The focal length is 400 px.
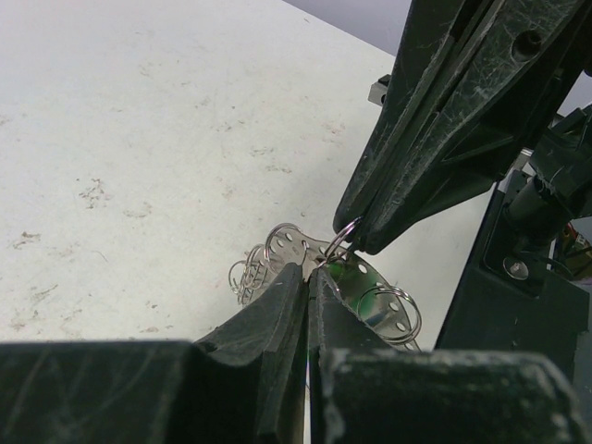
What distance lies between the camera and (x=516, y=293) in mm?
409

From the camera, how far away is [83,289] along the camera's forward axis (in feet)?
1.109

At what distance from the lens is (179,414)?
36 mm

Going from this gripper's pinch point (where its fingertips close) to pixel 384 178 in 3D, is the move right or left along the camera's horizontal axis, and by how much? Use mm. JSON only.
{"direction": "right", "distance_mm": 25}

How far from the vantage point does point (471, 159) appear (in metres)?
0.154

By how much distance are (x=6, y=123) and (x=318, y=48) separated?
0.438 meters

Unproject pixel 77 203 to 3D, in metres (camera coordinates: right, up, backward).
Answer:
(-0.204, 0.018, -0.387)

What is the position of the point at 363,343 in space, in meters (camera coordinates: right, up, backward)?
(0.013, -0.024, -0.077)

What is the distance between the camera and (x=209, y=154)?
0.457 meters

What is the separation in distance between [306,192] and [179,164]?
14.0cm

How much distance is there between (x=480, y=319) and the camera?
1.258 ft

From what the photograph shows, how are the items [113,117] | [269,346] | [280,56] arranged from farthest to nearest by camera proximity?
[280,56]
[113,117]
[269,346]

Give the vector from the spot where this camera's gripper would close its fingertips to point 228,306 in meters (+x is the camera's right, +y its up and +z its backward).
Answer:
(-0.062, -0.054, -0.201)

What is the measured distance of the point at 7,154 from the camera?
0.408 m

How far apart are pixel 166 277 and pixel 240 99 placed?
274mm

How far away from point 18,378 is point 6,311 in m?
0.351

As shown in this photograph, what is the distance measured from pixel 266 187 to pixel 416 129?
0.319 m

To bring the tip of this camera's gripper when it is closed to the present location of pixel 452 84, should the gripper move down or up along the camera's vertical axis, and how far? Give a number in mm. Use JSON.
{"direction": "up", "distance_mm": 63}

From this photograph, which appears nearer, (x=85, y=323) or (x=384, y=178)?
(x=384, y=178)

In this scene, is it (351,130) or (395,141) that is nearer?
(395,141)

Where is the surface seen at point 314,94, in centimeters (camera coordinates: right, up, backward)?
(2.7, 17.9, -56.6)

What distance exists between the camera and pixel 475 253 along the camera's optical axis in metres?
0.437

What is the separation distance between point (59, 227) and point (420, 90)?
0.350m

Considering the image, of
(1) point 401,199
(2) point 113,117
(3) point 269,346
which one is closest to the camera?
(3) point 269,346

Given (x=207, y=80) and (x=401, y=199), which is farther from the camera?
(x=207, y=80)

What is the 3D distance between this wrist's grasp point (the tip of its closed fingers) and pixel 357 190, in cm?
3.7

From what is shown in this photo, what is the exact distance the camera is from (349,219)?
13.6 cm
